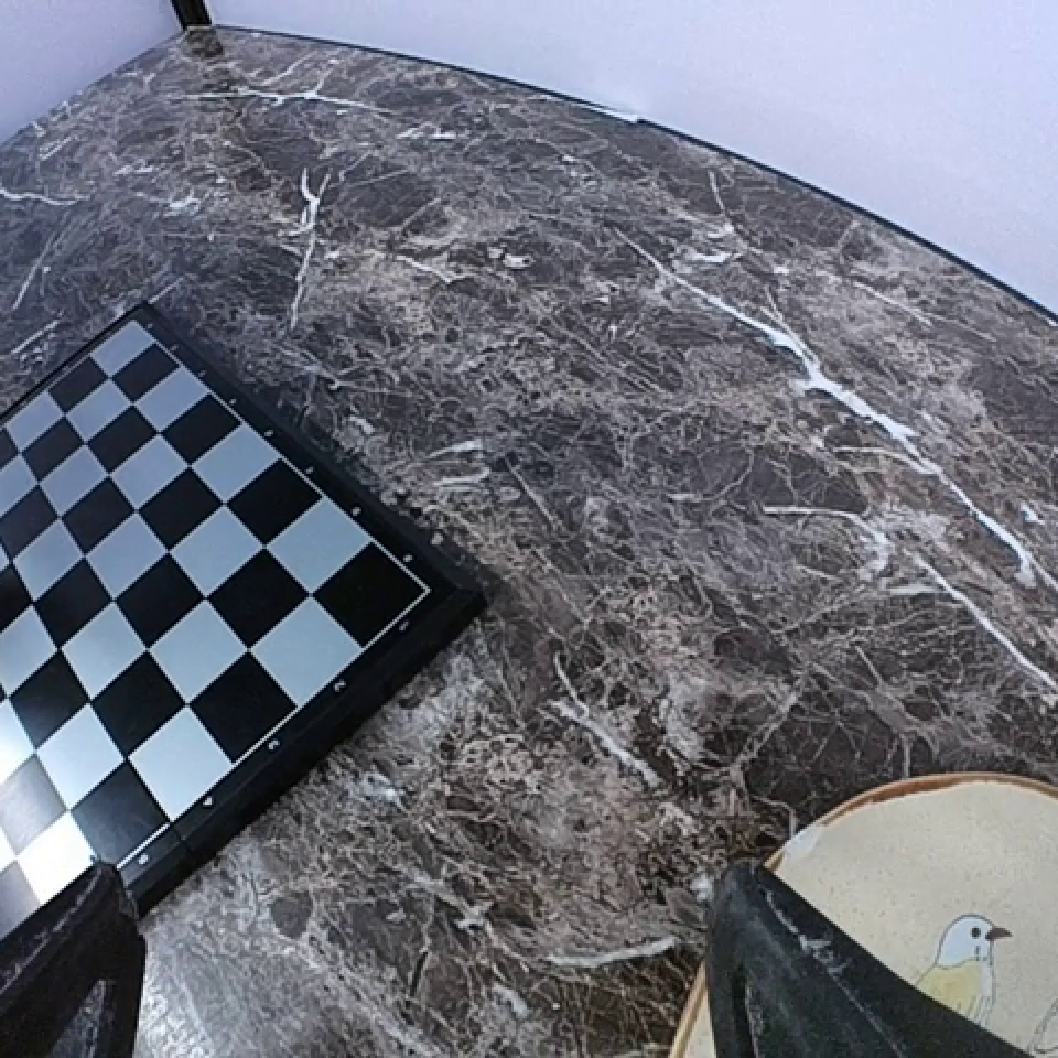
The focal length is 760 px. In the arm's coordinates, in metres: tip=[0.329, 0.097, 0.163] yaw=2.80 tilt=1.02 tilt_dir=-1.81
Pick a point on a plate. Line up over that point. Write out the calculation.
Plate: pixel (970, 929)
Going straight down, the gripper lands at: (501, 941)
Error right in the picture ≈ 0.158 m
Error up in the picture ≈ -0.020 m
Picture right, in the arm's axes = (cos(yaw), sin(yaw)) = (cos(2.80), sin(2.80)) = (-0.942, 0.335)
Picture up, in the arm's axes = (-sin(yaw), cos(yaw)) = (-0.335, -0.942)
Move = error right × picture right + error up × picture up = 0.158 × (-0.942, 0.335) + (-0.020) × (-0.335, -0.942) = (-0.142, 0.072) m
Goal = tip + move = (0.329, 0.097) + (-0.142, 0.072) = (0.187, 0.169) m
Length of the move = √((-0.142)² + 0.072²) = 0.159 m
Already lined up (within 0.02 m)? 0.159 ≥ 0.02, so no
